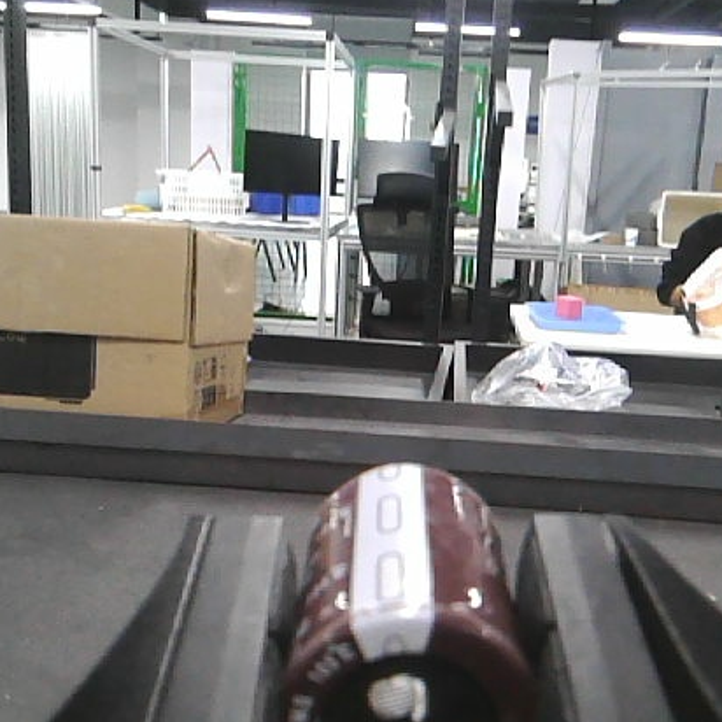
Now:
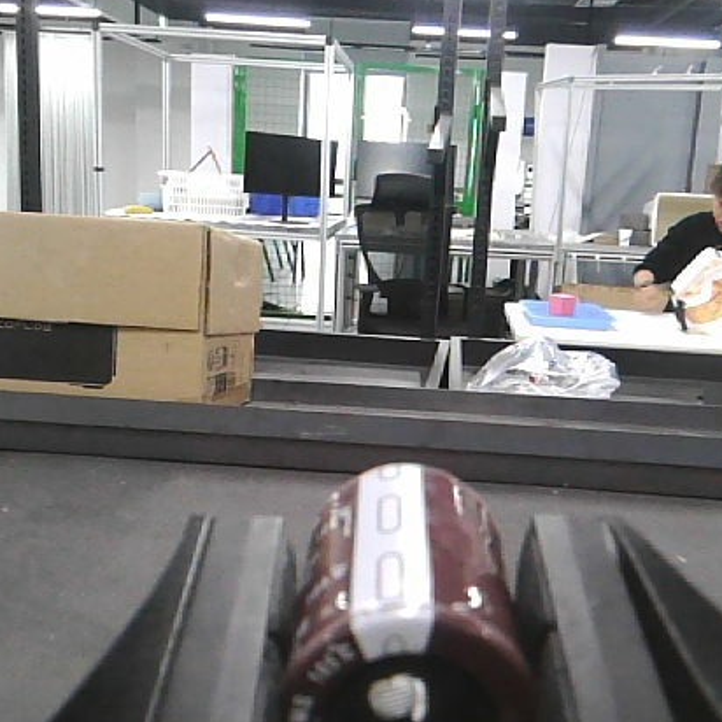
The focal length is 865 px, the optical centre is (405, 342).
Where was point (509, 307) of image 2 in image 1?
[514, 309]
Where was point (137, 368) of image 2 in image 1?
[118, 382]
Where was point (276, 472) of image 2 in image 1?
[267, 494]
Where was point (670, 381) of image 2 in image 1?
[684, 388]
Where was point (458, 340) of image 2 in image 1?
[462, 345]
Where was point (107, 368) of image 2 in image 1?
[86, 382]
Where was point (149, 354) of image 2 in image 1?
[131, 367]
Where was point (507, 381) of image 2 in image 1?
[514, 388]
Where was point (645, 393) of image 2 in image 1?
[659, 401]
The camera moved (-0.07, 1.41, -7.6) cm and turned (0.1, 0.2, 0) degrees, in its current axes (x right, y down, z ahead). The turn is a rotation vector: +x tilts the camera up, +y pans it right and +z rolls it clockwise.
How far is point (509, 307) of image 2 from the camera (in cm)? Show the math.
Same point in image 1: (514, 309)
Lens distortion: small
Without the rotation = (514, 309) rotated by (-0.1, -0.2, 0) degrees = (511, 311)
Shift in y = 311 - 307 = 4 px, too small to triangulate
Estimated depth ≈ 227.8 cm
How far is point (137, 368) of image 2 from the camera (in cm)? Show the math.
Same point in image 1: (118, 382)
Lens distortion: small
Without the rotation = (118, 382) rotated by (-0.1, -0.2, 0) degrees = (115, 384)
Shift in x = 115 - 137 = -22 px
Pixels from centre = 115 - 405 = -290 px
Depth = (focal length · move right - pixels from centre · move ahead) / shift = (865 · (-0.07) - (-290) · (-7.6)) / (-22) = (-60.55 - 2204) / (-22) = -2264.55 / (-22) = 102.9 cm
